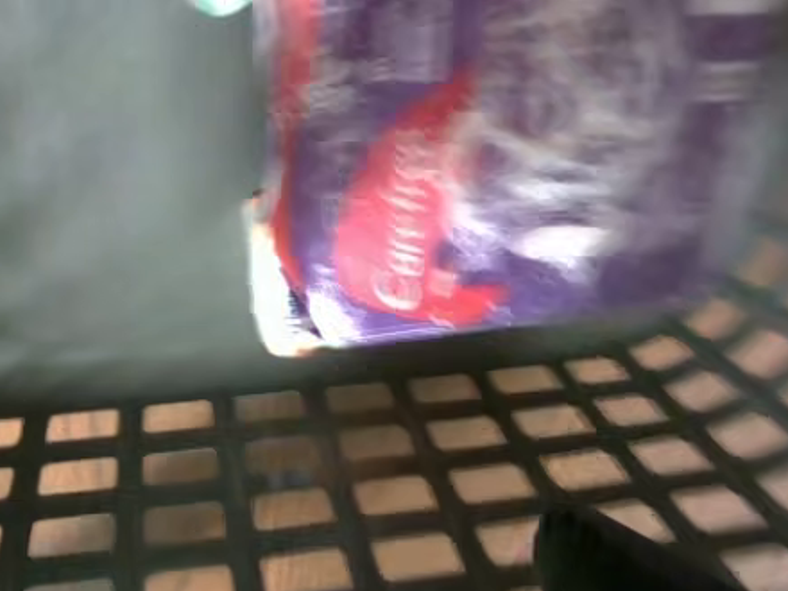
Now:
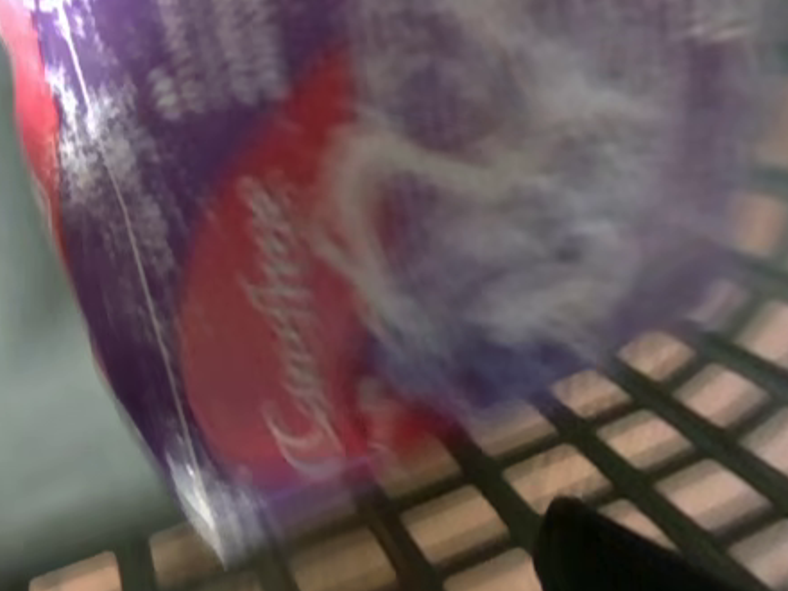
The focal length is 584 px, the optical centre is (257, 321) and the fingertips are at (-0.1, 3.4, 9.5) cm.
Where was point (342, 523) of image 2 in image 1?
[382, 415]
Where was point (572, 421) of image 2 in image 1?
[576, 384]
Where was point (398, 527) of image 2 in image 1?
[423, 430]
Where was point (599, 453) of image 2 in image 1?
[592, 414]
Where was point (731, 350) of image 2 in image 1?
[722, 359]
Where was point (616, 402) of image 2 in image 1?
[615, 379]
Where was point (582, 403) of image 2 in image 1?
[589, 377]
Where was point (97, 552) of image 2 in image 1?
[195, 399]
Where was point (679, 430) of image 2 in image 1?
[661, 409]
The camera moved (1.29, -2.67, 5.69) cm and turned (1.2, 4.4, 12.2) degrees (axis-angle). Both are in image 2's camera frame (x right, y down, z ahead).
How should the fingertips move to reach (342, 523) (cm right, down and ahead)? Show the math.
Same point in image 1: (382, 415)
Lens distortion: small
Without the rotation = (382, 415) rotated by (-1.2, -4.4, -12.2) degrees = (354, 403)
Parallax in y = 403 − 523 = -120 px
Pixels from centre = 403 − 321 = 82 px
Depth = (focal length × move down − pixels from centre × move ahead) / parallax = (584 × (-2.67) − 82 × 5.69) / (-120) = (-1559.28 − 466.58) / (-120) = -2025.86 / (-120) = 16.9 cm
Right of the camera = (x − centre x) × depth / focal length = (342 − 257) × 16.9 / 584 = 2.5 cm
Down from the camera = (y − centre y) × depth / focal length = (523 − 321) × 16.9 / 584 = 5.8 cm
From the fingertips = (right, down, depth) − fingertips = (2.5, 5.8, 16.9) − (-0.1, 3.4, 9.5) = (2.6, 2.4, 7.4) cm
Between the fingers? no
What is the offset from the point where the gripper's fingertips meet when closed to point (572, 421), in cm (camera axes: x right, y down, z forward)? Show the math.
Same point in image 1: (576, 384)
Lens distortion: small
Without the rotation = (576, 384) rotated by (-1.2, -4.4, -12.2) degrees = (528, 332)
Parallax in y = 332 − 421 = -89 px
Pixels from centre = 332 − 321 = 11 px
Depth = (focal length × move down − pixels from centre × move ahead) / parallax = (584 × (-2.67) − 11 × 5.69) / (-89) = (-1559.28 − 62.59) / (-89) = -1621.87 / (-89) = 18.2 cm
Right of the camera = (x − centre x) × depth / focal length = (572 − 257) × 18.2 / 584 = 9.8 cm
Down from the camera = (y − centre y) × depth / focal length = (421 − 321) × 18.2 / 584 = 3.1 cm
From the fingertips = (right, down, depth) − fingertips = (9.8, 3.1, 18.2) − (-0.1, 3.4, 9.5) = (9.9, -0.3, 8.7) cm
Between the fingers? no
